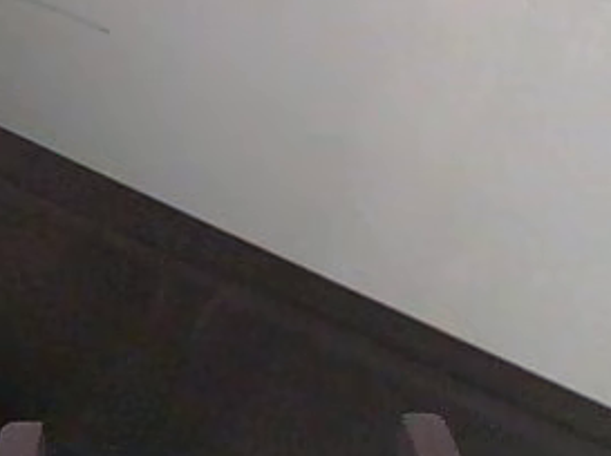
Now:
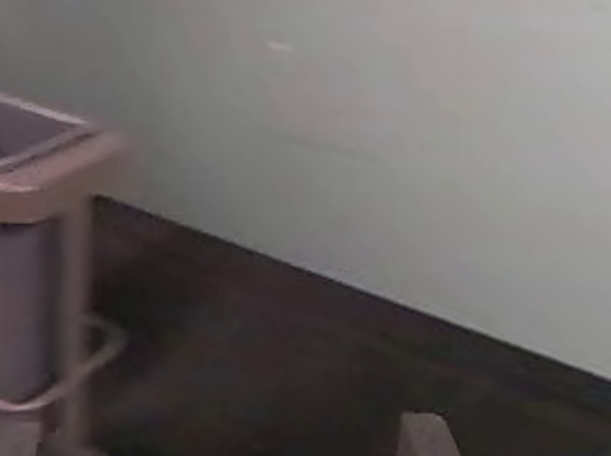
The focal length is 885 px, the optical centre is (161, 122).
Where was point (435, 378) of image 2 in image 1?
[179, 283]
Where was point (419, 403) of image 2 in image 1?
[171, 316]
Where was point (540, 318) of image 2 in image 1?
[249, 214]
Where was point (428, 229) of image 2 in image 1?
[152, 112]
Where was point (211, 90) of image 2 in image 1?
out of view
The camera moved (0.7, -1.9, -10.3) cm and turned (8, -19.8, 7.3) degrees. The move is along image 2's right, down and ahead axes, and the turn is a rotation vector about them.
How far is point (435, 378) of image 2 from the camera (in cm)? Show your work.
In image 1: (179, 283)
Lens distortion: small
With the camera's turn undone = (179, 283) rotated by (-8, 19.8, -7.3) degrees = (539, 408)
Parallax in x = 539 - 435 = 104 px
Pixels from centre = 539 - 161 = 378 px
Depth = (focal length * move right - pixels from centre * move ahead) / parallax = (885 * 0.7 - 378 * (-10.3)) / 104 = (619.5 - (-3893.4)) / 104 = 4512.9 / 104 = 43.4 cm
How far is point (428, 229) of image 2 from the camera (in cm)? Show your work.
In image 1: (152, 112)
Lens distortion: small
With the camera's turn undone = (152, 112) rotated by (-8, 19.8, -7.3) degrees = (477, 221)
Parallax in x = 477 - 428 = 49 px
Pixels from centre = 477 - 161 = 316 px
Depth = (focal length * move right - pixels from centre * move ahead) / parallax = (885 * 0.7 - 316 * (-10.3)) / 49 = (619.5 - (-3254.8)) / 49 = 3874.3 / 49 = 79.1 cm
